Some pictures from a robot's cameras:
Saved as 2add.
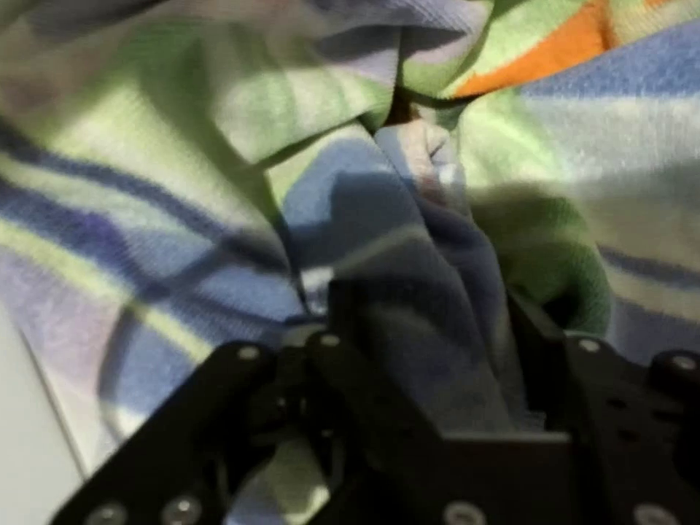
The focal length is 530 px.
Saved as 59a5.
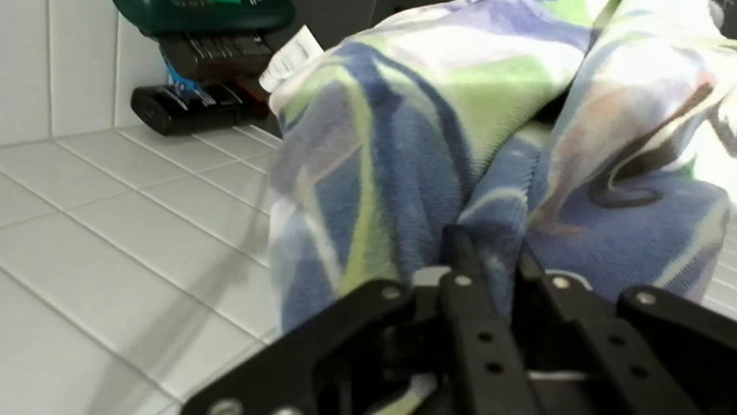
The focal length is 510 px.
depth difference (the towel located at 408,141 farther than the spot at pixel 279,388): 65 mm
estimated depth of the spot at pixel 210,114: 660 mm
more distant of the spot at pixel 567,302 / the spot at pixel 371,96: The spot at pixel 371,96
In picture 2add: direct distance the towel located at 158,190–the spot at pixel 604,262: 146 mm
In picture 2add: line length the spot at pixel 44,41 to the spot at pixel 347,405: 136 mm
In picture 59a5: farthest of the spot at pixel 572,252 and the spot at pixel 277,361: The spot at pixel 572,252
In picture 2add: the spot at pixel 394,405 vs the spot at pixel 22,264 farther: The spot at pixel 22,264
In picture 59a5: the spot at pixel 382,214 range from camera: 153 mm
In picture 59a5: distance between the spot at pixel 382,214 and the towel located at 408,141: 23 mm
